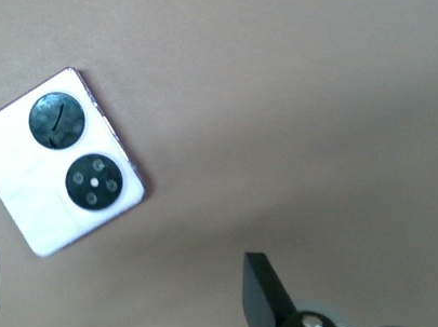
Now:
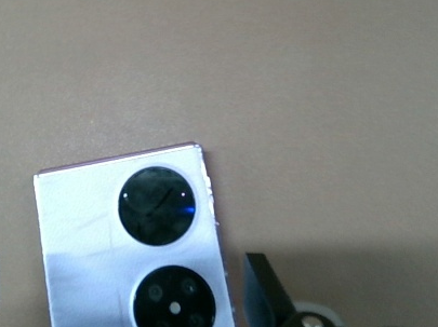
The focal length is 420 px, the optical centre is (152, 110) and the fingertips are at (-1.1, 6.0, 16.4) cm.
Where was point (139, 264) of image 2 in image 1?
[60, 164]
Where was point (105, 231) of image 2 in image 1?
[29, 152]
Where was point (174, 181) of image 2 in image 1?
[62, 99]
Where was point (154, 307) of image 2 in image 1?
[80, 187]
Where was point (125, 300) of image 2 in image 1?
[61, 191]
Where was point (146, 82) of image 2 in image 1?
[20, 35]
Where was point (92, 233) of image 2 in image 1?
[21, 157]
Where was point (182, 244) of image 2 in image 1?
[83, 139]
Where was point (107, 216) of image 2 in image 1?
[26, 141]
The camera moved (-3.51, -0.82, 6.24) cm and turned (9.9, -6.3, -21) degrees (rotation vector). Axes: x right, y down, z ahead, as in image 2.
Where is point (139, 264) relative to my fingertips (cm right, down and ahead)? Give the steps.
Match in image 1: (60, 164)
Lens distortion: small
Without the rotation = (60, 164) rotated by (-9.9, 6.3, 21) degrees = (78, 207)
Shift in x = 78 - 139 = -61 px
Pixels from centre = 78 - 152 = -74 px
Depth = (focal length · move right - pixels from centre · move ahead) / shift = (420 · (-3.51) - (-74) · 6.24) / (-61) = (-1474.2 - (-461.76)) / (-61) = -1012.44 / (-61) = 16.6 cm
Right of the camera = (x - centre x) · depth / focal length = (139 - 152) · 16.6 / 420 = -0.5 cm
Down from the camera = (y - centre y) · depth / focal length = (264 - 110) · 16.6 / 420 = 6.1 cm
Offset = (right, down, depth) - fingertips = (-0.5, 6.1, 16.6) - (-1.1, 6.0, 16.4) = (0.6, 0.1, 0.2) cm
Between the fingers? yes
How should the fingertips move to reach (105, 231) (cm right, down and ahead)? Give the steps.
Match in image 1: (29, 152)
Lens distortion: small
Without the rotation = (29, 152) rotated by (-9.9, 6.3, 21) degrees = (55, 184)
Shift in x = 55 - 105 = -50 px
Pixels from centre = 55 - 152 = -97 px
Depth = (focal length · move right - pixels from centre · move ahead) / shift = (420 · (-3.51) - (-97) · 6.24) / (-50) = (-1474.2 - (-605.28)) / (-50) = -868.92 / (-50) = 17.4 cm
Right of the camera = (x - centre x) · depth / focal length = (105 - 152) · 17.4 / 420 = -1.9 cm
Down from the camera = (y - centre y) · depth / focal length = (231 - 110) · 17.4 / 420 = 5.0 cm
Offset = (right, down, depth) - fingertips = (-1.9, 5.0, 17.4) - (-1.1, 6.0, 16.4) = (-0.8, -1.0, 1.0) cm
Between the fingers? maybe
